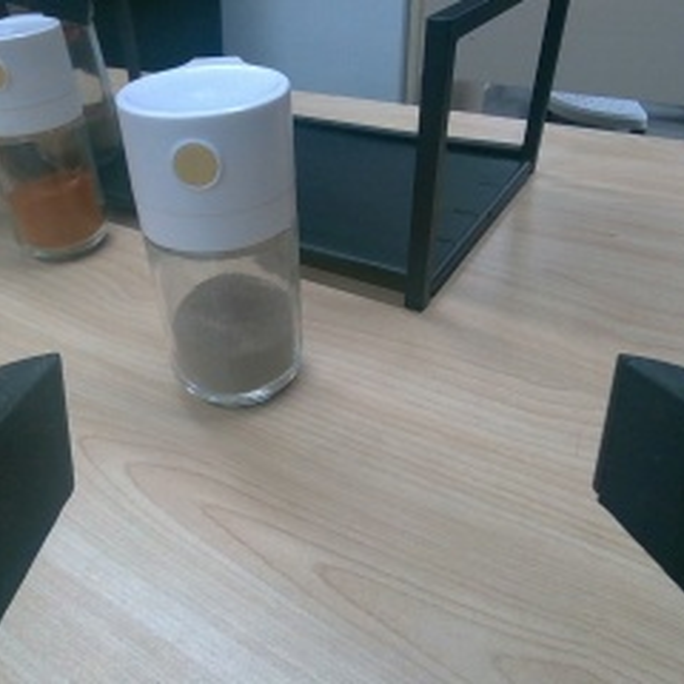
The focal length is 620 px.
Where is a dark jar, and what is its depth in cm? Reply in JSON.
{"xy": [226, 232], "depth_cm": 22.5}
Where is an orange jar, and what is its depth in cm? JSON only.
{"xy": [35, 135], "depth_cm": 35.3}
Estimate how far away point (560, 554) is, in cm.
21.6
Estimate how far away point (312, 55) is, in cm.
181.1
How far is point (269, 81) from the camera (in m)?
0.220
